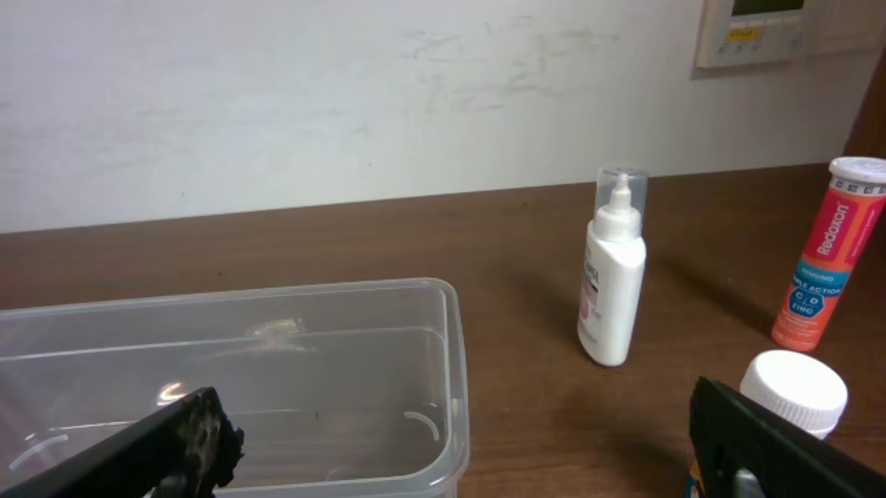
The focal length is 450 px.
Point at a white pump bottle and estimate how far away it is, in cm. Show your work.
Position in the image: (613, 282)
Endpoints: (583, 263), (645, 270)
Size in the image = √((645 − 583)² + (270 − 263)²) = 62 px
Actual size ≈ 3.8 cm
Depth = focal length × actual size / size in the image = 450 × 3.8 / 62 = 27.6 cm
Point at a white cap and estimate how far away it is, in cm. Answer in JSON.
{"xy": [793, 392], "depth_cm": 16.3}
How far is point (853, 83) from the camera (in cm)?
56.8
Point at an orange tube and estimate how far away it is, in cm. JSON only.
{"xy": [827, 256], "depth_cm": 28.8}
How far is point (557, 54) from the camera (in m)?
0.542
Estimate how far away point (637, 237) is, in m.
0.284
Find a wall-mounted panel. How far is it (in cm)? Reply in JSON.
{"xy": [755, 32], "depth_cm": 52.5}
